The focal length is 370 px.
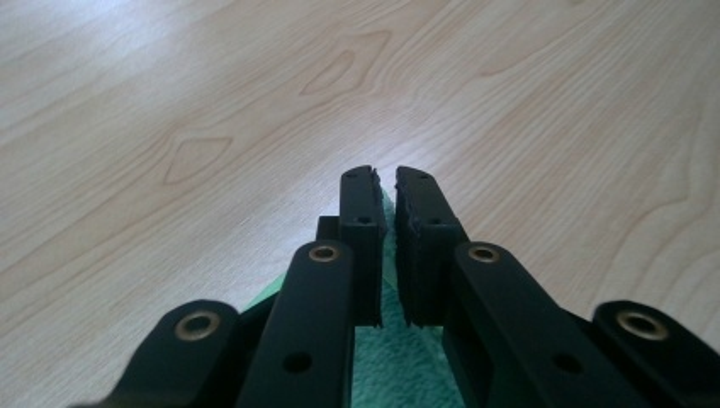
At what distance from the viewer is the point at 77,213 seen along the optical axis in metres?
0.133

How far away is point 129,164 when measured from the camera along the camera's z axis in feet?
0.468

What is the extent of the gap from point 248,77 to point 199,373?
0.471ft

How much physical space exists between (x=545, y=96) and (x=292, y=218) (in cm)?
14.1

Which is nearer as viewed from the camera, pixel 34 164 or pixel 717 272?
pixel 34 164

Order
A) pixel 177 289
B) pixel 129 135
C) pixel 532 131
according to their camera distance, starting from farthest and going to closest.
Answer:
1. pixel 532 131
2. pixel 129 135
3. pixel 177 289

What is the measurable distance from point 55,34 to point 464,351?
0.207m

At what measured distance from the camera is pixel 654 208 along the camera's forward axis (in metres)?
0.167

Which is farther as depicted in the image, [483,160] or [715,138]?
[715,138]

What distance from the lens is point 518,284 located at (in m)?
0.066

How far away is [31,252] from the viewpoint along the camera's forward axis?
125 millimetres

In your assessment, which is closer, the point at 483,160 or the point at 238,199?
the point at 238,199

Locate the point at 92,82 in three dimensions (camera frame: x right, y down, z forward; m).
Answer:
(-0.113, -0.051, 0.155)

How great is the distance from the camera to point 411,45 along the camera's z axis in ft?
0.614

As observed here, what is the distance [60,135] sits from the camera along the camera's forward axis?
14.4cm

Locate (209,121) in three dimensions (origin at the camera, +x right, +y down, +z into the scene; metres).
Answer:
(-0.063, -0.034, 0.155)

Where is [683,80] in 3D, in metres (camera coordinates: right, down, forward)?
(0.182, -0.068, 0.204)

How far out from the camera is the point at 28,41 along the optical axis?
15.9 centimetres

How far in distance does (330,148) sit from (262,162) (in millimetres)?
29

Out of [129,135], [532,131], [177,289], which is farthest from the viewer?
[532,131]

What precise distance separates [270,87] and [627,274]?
173 millimetres

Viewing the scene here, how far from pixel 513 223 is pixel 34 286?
0.177m

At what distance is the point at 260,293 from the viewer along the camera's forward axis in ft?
0.421
